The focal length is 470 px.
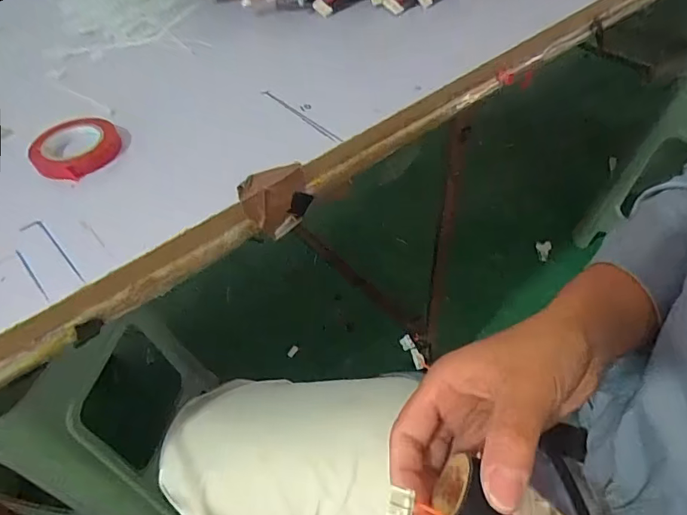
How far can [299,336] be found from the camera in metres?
1.106

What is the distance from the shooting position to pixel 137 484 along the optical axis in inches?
30.53

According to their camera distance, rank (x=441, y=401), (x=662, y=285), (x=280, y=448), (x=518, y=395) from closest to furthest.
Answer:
(x=518, y=395), (x=441, y=401), (x=662, y=285), (x=280, y=448)

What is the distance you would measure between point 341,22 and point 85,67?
0.277m

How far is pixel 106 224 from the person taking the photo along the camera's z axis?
668 millimetres

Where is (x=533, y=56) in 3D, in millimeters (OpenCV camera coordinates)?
(179, -189, 440)

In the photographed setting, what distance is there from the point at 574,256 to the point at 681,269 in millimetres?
1045

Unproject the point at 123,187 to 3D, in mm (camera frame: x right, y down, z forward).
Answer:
(-300, -95, 638)

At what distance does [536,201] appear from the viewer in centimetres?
142.3

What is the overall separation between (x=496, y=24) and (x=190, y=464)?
24.79 inches

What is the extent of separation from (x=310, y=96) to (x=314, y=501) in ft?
1.756

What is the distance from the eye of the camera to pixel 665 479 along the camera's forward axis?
0.235 meters

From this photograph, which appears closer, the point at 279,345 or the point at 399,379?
the point at 399,379

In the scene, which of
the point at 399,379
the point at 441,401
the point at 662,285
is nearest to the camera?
the point at 441,401

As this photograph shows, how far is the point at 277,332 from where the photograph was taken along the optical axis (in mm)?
1096

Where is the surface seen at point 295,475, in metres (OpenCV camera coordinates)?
(-0.041, 0.185, 0.395)

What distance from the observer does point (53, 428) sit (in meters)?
0.661

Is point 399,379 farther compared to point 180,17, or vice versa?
point 180,17

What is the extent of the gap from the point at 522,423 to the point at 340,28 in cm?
46.8

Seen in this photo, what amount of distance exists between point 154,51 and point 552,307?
0.436 meters

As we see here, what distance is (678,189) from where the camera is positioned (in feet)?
1.084

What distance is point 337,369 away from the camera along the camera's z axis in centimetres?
112.8

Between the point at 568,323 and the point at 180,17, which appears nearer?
the point at 568,323
